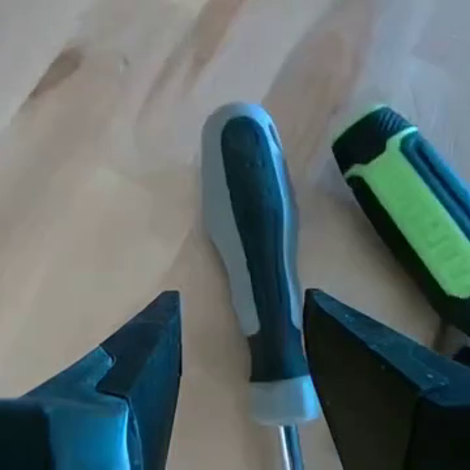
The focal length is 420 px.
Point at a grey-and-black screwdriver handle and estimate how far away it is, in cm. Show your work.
Position in the image: (253, 247)
Edge pixels: (236, 102), (274, 425)
Size in the image = sqrt((274 - 236)**2 + (425 - 102)**2) = 325 px
Actual size ~ 9.9 cm
Distance from the camera = focal length * actual size / size in the image = 420 * 9.9 / 325 = 12.8 cm
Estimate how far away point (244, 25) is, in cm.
18.0
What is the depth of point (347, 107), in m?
0.17
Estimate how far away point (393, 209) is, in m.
0.13
